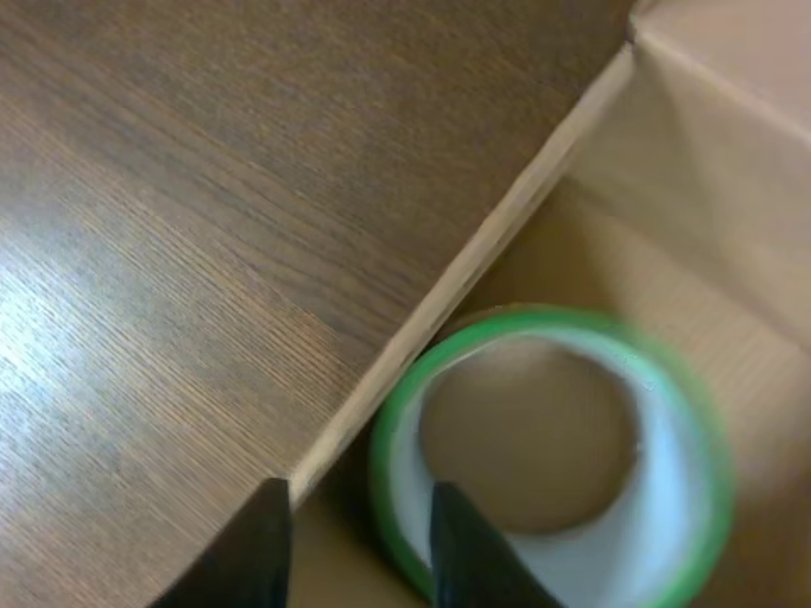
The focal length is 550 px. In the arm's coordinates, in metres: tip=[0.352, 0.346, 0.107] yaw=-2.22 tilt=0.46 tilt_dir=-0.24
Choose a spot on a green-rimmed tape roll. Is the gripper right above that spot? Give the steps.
Green-rimmed tape roll: pixel (631, 559)
Where the gripper would land: (408, 415)
Gap right in the picture ≈ 0.068 m
Gap up in the picture ≈ -0.047 m
Picture right, in the arm's axes = (cos(yaw), sin(yaw)) = (cos(-2.22), sin(-2.22)) = (-0.605, -0.797)
Picture up, in the arm's axes = (-sin(yaw), cos(yaw)) = (0.797, -0.605)
Move = gap right × picture right + gap up × picture up = 0.068 × (-0.605, -0.797) + (-0.047) × (0.797, -0.605) = (-0.079, -0.026) m
Goal = tip + move = (0.352, 0.346) + (-0.079, -0.026) = (0.273, 0.320) m
Distance to move = √((-0.079)² + (-0.026)²) = 0.083 m
Lined up (within 0.02 m)? 0.083 ≥ 0.02, so no
